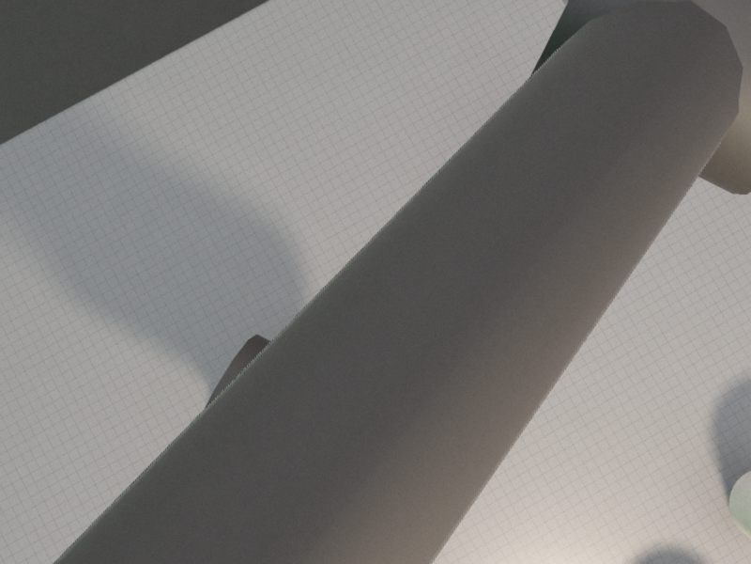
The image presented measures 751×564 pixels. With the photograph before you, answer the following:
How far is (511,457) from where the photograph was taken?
709 mm

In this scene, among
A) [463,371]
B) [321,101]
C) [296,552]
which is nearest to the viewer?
[296,552]

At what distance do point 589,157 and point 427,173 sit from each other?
0.454 metres

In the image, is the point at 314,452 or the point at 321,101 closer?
the point at 314,452

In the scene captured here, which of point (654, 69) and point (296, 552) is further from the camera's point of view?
point (654, 69)

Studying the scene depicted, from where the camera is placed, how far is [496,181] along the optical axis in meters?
0.271

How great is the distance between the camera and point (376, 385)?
222 mm

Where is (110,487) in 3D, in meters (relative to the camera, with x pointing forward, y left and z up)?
(0.709, 0.206, -0.159)

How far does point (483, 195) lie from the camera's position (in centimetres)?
26.7

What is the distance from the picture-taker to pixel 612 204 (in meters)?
0.279

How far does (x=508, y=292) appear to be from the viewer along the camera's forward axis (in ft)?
0.810

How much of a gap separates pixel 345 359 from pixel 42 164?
1.915 feet

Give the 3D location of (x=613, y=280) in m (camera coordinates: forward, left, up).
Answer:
(0.282, -0.073, 0.000)

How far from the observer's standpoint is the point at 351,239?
2.386 ft

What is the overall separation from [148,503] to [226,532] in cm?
2.2

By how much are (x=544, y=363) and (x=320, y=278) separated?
0.479 m

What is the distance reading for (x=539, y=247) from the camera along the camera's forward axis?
10.15 inches

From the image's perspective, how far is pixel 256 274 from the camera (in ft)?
2.379

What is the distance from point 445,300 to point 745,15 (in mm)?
183

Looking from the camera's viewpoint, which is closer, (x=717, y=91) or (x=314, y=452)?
(x=314, y=452)

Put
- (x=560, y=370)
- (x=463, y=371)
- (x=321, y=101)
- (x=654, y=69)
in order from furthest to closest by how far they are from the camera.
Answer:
(x=321, y=101)
(x=654, y=69)
(x=560, y=370)
(x=463, y=371)

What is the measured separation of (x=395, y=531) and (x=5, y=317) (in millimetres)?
593

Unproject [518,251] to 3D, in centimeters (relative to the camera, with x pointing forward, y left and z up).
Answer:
(25.5, -4.0, 0.9)
